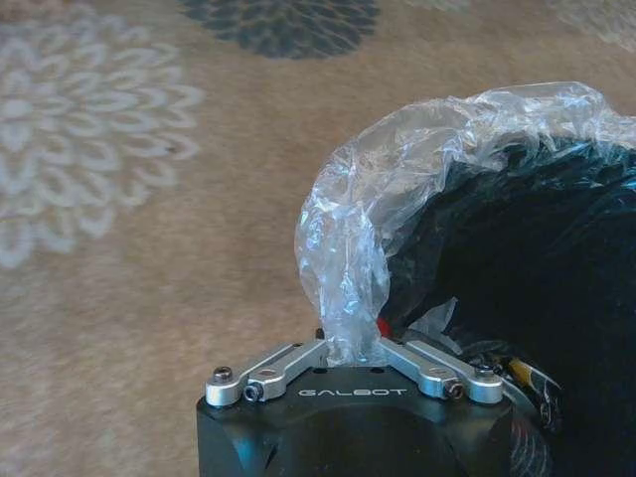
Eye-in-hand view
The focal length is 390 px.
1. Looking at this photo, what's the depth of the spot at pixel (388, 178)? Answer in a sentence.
That's 0.166 m.
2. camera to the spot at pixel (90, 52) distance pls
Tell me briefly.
Around 0.560 m.
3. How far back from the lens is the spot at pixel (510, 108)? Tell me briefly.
Estimated at 0.183 m.
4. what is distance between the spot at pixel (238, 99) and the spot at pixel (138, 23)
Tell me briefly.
Close to 0.213 m.
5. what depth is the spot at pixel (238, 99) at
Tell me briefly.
Somewhere near 0.571 m.
